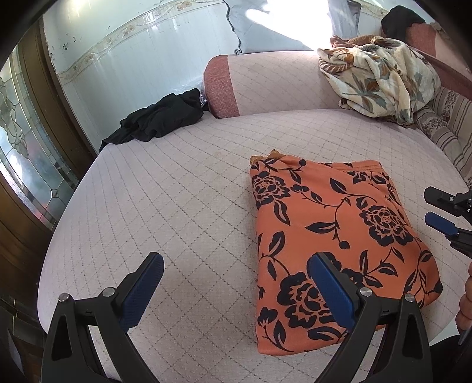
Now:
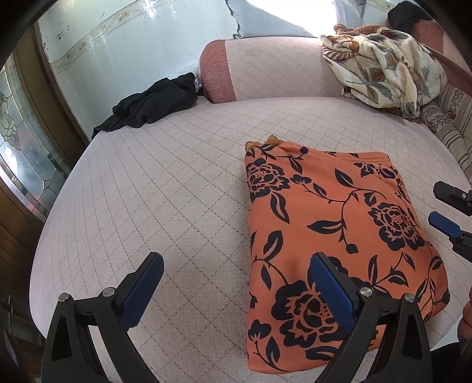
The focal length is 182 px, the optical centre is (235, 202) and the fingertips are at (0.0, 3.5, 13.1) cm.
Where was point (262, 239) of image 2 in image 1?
[267, 239]
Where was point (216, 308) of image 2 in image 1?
[228, 302]
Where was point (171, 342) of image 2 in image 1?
[187, 335]
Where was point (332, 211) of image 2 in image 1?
[327, 214]
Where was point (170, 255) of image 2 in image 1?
[186, 258]
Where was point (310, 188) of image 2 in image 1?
[308, 196]
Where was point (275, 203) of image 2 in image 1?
[277, 209]
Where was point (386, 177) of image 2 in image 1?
[377, 183]
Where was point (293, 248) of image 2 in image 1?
[294, 245]
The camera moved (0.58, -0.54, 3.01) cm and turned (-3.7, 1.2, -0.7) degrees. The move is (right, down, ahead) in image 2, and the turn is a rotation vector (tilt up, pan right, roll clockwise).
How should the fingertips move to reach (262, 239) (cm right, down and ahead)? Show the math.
In image 1: (267, 239)
Lens distortion: small
With the camera's turn undone = (267, 239) rotated by (3.7, -1.2, 0.7) degrees = (262, 227)
Shift in y = 227 - 239 = -12 px
Pixels from centre = 227 - 202 = 25 px
Depth = (focal length * move down - pixels from centre * move ahead) / shift = (182 * (-0.54) - 25 * 3.01) / (-12) = (-98.28 - 75.25) / (-12) = -173.53 / (-12) = 14.5 cm
Right of the camera = (x - centre x) * depth / focal length = (262 - 235) * 14.5 / 182 = 2.2 cm
Down from the camera = (y - centre y) * depth / focal length = (239 - 202) * 14.5 / 182 = 2.9 cm
From the fingertips = (right, down, depth) - fingertips = (2.2, 2.9, 14.5) - (0.0, 3.5, 13.1) = (2.2, -0.6, 1.4) cm
Is that point where the fingertips would close? maybe
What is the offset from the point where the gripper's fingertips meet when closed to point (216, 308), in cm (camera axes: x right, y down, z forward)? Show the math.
In image 1: (228, 302)
Lens distortion: noticeable, but triangulation still works here
With the camera's turn undone = (228, 302) rotated by (3.7, -1.2, 0.7) degrees = (223, 287)
Shift in y = 287 - 308 = -21 px
Pixels from centre = 287 - 202 = 85 px
Depth = (focal length * move down - pixels from centre * move ahead) / shift = (182 * (-0.54) - 85 * 3.01) / (-21) = (-98.28 - 255.85) / (-21) = -354.13 / (-21) = 16.9 cm
Right of the camera ~ -2.0 cm
Down from the camera ~ 11.2 cm
From the fingertips = (right, down, depth) - fingertips = (-2.0, 11.2, 16.9) - (0.0, 3.5, 13.1) = (-2.0, 7.7, 3.8) cm
Is that point where the fingertips would close? no
